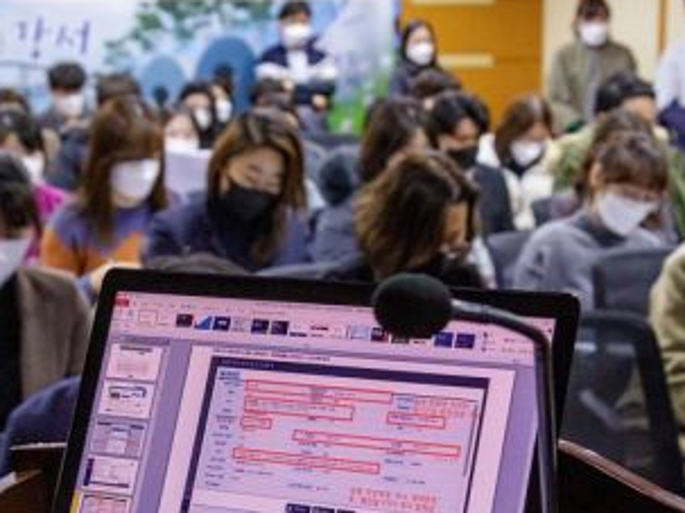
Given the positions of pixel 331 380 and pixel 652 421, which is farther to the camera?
pixel 652 421

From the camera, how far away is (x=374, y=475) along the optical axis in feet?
5.23

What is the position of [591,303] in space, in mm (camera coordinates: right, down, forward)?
(645, 124, 4767)

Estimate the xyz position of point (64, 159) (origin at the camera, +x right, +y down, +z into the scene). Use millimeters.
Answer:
(-1170, -409, 7640)

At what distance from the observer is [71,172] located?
24.9ft

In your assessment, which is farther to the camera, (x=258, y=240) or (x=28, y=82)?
(x=28, y=82)

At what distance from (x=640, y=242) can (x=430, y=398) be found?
147 inches

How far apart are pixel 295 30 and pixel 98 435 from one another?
34.9 feet

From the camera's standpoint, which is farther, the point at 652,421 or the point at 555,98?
the point at 555,98

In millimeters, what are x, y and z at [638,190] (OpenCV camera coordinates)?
(828, -182, 5162)

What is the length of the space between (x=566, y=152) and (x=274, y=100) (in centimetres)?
242

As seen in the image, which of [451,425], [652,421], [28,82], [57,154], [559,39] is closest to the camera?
[451,425]

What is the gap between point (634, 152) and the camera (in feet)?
17.2

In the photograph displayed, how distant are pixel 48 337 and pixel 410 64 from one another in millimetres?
7437

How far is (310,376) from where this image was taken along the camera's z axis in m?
1.63

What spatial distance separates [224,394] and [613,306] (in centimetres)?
301

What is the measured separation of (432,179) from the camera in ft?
13.5

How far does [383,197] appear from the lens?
414 centimetres

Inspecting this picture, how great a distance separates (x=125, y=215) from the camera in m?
5.86

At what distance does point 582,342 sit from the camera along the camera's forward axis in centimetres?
362

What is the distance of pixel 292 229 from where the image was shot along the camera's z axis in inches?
221

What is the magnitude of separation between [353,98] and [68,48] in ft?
7.18

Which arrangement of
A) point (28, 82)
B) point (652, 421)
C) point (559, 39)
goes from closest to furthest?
1. point (652, 421)
2. point (28, 82)
3. point (559, 39)
